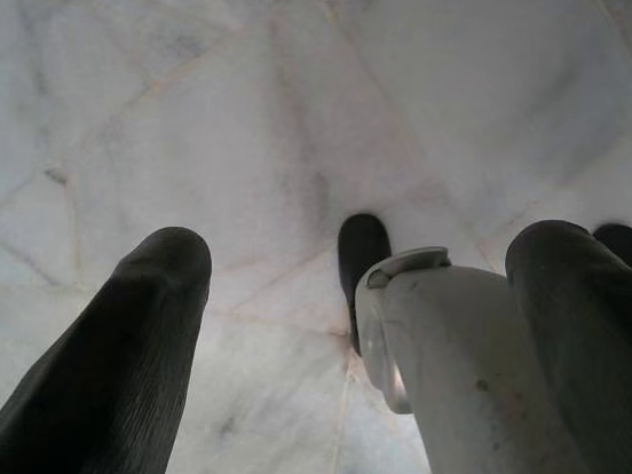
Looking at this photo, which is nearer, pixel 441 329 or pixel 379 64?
pixel 441 329

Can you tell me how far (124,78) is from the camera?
0.59 meters

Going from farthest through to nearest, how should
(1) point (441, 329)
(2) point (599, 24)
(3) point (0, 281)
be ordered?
(3) point (0, 281) > (2) point (599, 24) > (1) point (441, 329)

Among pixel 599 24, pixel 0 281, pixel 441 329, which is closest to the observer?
pixel 441 329

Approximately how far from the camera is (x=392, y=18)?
57.5 centimetres

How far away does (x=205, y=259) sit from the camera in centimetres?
10.0

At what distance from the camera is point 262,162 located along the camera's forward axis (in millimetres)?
595

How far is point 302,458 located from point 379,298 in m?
0.43

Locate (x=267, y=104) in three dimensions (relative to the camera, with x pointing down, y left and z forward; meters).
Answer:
(-0.169, 0.062, 0.588)

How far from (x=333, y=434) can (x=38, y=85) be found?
60.3cm

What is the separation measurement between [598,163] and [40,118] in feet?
2.38

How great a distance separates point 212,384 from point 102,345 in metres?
0.60

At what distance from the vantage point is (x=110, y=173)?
0.61 meters

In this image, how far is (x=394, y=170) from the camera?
588 millimetres

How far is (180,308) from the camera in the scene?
0.08m

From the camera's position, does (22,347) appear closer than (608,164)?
No

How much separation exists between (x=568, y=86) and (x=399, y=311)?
510 mm

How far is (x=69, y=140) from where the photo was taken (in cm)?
60.6

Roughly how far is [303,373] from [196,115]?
0.37 meters

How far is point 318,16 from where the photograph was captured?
578mm

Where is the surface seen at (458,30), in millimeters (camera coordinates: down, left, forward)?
(-263, -181, 572)

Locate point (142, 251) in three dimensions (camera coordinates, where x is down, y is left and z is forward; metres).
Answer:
(0.003, 0.032, 0.086)
